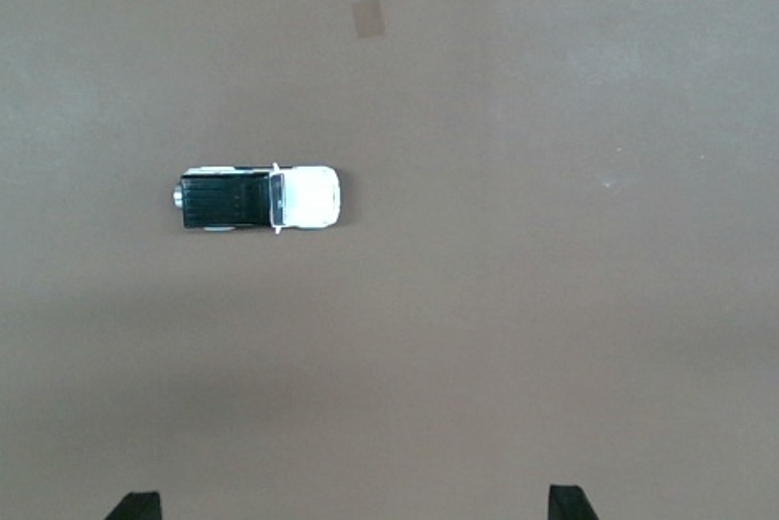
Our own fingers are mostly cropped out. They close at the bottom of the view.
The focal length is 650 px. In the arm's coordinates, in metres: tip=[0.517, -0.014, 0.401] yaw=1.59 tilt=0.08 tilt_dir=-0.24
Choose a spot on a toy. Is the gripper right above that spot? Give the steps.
Toy: pixel (263, 197)
Going straight down, the gripper lands at: (398, 249)
Gap right in the picture ≈ -0.105 m
Gap up in the picture ≈ 0.050 m
Picture right, in the arm's axes = (cos(yaw), sin(yaw)) = (cos(1.59), sin(1.59)) = (-0.019, 1.000)
Picture up, in the arm's axes = (-sin(yaw), cos(yaw)) = (-1.000, -0.019)
Move = gap right · picture right + gap up · picture up = -0.105 · (-0.019, 1.000) + 0.050 · (-1.000, -0.019) = (-0.048, -0.106) m
Goal = tip + move = (0.517, -0.014) + (-0.048, -0.106) = (0.469, -0.120) m
Distance to move = √((-0.048)² + (-0.106)²) = 0.116 m
Lined up (within 0.02 m)? 0.116 ≥ 0.02, so no
